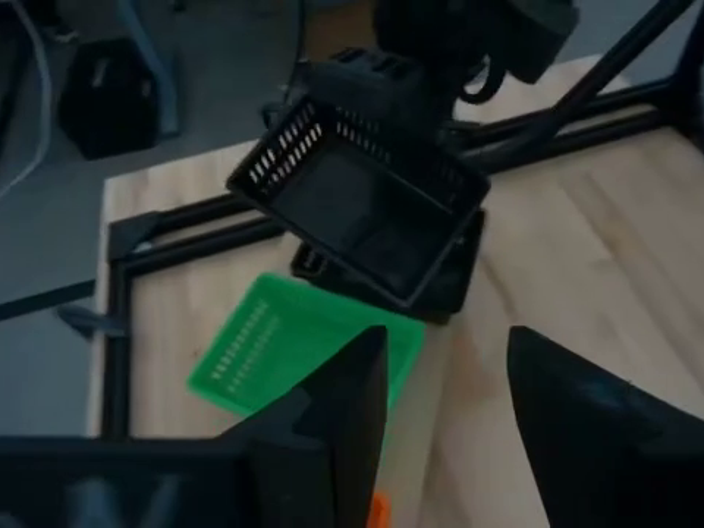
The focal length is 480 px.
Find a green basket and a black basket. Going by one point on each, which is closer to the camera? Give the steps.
Green basket: pixel (294, 323), depth ≈ 43.2 cm
Black basket: pixel (361, 188), depth ≈ 34.6 cm
Comparison: 34.6 < 43.2
Answer: black basket
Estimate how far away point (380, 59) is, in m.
0.241
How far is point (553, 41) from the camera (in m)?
0.260
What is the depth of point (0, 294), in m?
1.603
